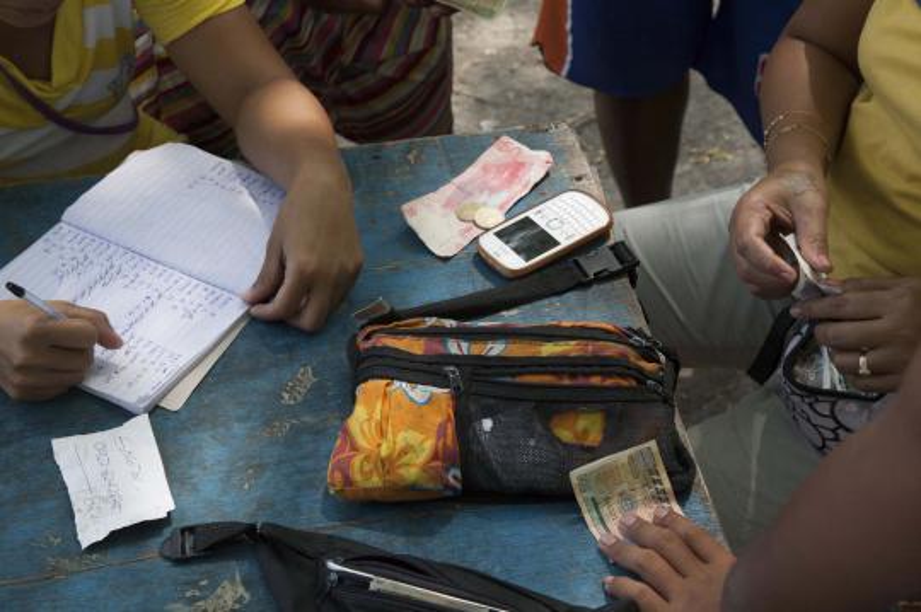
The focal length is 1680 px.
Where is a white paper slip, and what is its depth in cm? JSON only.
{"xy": [113, 478], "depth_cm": 124.9}
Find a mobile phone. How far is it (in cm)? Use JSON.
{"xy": [544, 232], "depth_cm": 138.7}
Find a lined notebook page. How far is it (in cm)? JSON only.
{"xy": [185, 213], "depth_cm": 142.4}
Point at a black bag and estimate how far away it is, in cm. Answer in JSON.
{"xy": [505, 392], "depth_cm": 121.8}
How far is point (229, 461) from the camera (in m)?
1.27
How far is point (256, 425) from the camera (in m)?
1.29
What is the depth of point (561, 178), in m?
1.46
